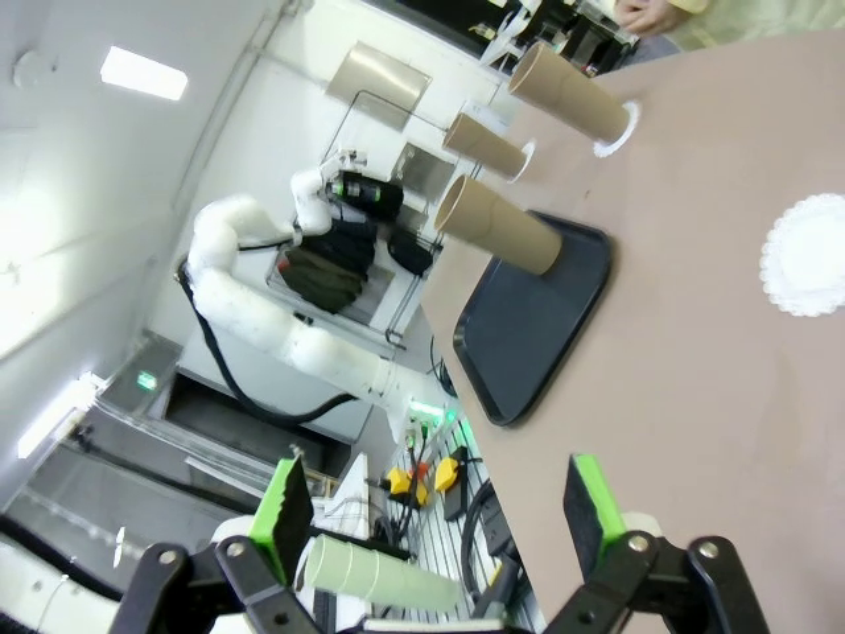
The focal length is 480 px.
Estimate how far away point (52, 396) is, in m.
2.81
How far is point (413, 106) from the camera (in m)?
3.96
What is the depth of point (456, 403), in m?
1.06
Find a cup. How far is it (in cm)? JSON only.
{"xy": [473, 214], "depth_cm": 57.0}
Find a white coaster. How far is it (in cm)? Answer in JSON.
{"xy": [802, 263], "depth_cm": 26.0}
